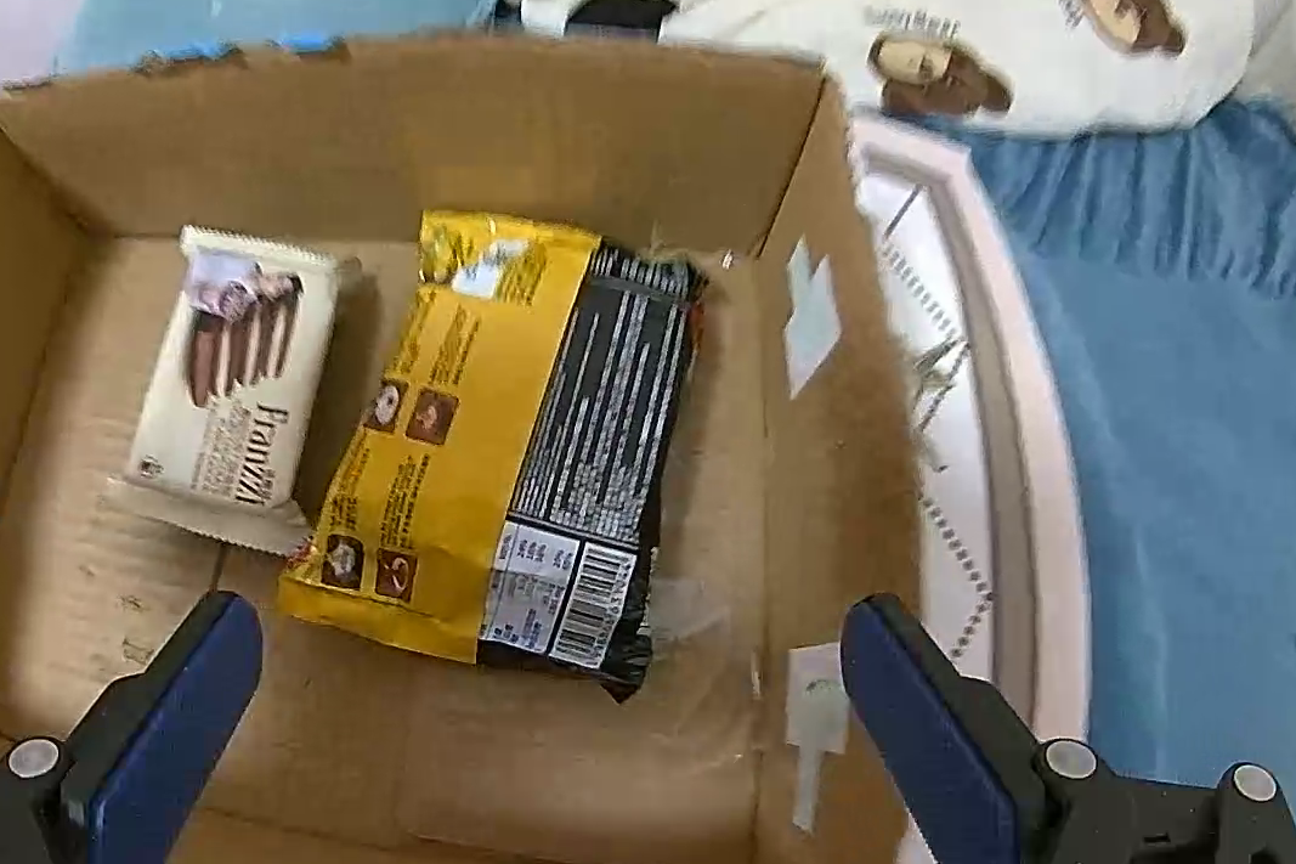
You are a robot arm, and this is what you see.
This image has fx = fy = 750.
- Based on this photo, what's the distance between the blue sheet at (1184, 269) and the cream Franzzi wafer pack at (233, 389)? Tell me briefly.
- 0.890 metres
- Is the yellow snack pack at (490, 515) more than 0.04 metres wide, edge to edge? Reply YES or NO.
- YES
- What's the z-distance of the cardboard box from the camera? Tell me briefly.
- Roughly 0.209 metres.
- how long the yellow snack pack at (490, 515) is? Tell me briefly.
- Roughly 0.148 metres at its longest.
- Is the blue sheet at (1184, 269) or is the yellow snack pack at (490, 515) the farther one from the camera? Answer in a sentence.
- The blue sheet is more distant.
